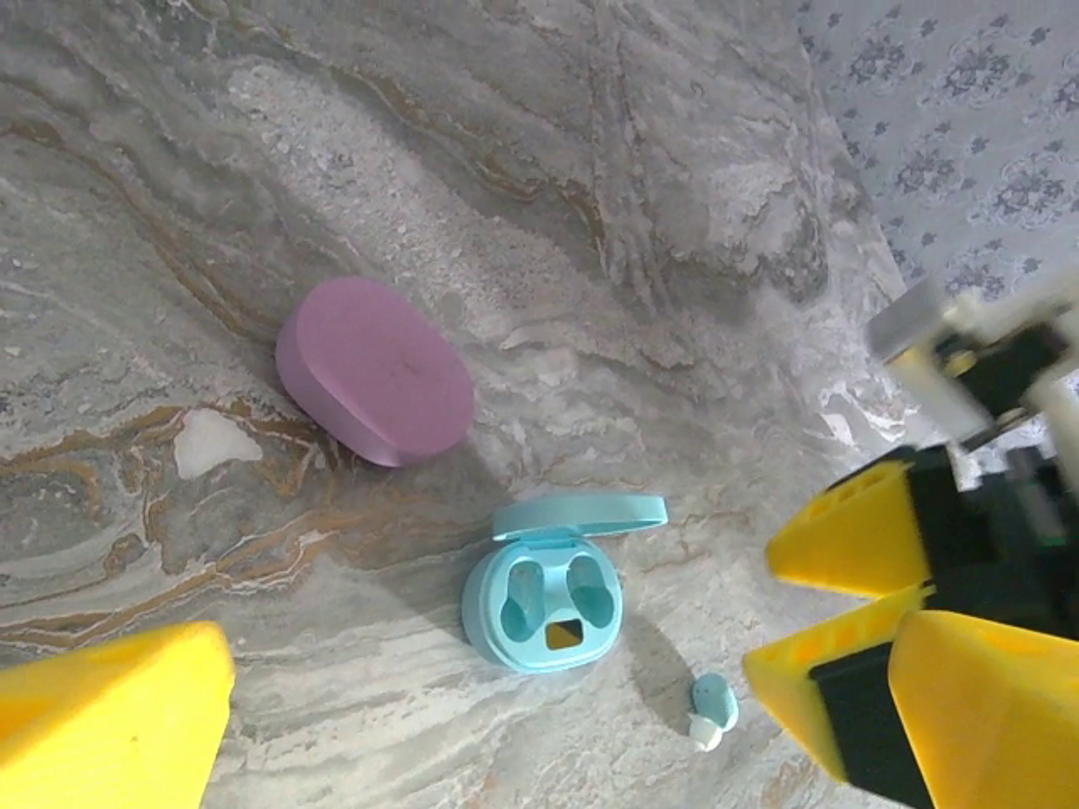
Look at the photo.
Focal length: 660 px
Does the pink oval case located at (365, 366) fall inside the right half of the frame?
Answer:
no
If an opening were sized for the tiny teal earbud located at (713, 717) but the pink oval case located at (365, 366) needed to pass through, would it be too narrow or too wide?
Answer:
too narrow
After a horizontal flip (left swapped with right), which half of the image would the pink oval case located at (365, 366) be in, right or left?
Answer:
right
